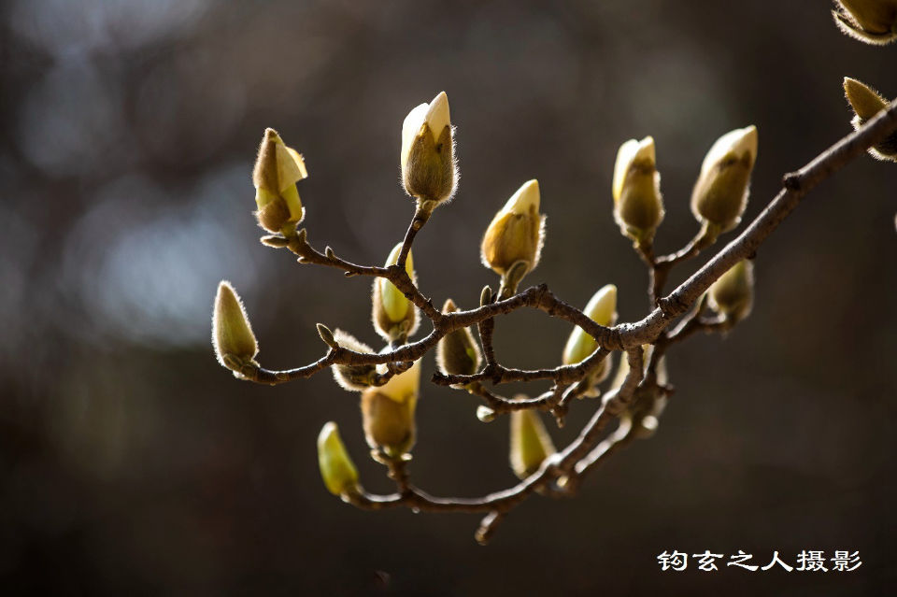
> Quick sanity check: the brown bud husk @ (x=277, y=185) more than 81cm out from the camera?
no
> the camera and the hairy bud casing @ (x=429, y=152) more than 80cm apart?
no
> Looking at this photo, what's the depth of the spot at pixel (x=515, y=243)? Tell me briefly.
Somewhere near 37.2cm.
> In this picture, how far from the camera is the spot at pixel (x=225, y=319)? Tell me briefly.
About 35.7cm from the camera.
> Say which is more distant from the camera: the spot at pixel (x=384, y=314) or the spot at pixel (x=875, y=14). Tell me briefly.
The spot at pixel (x=384, y=314), by depth.
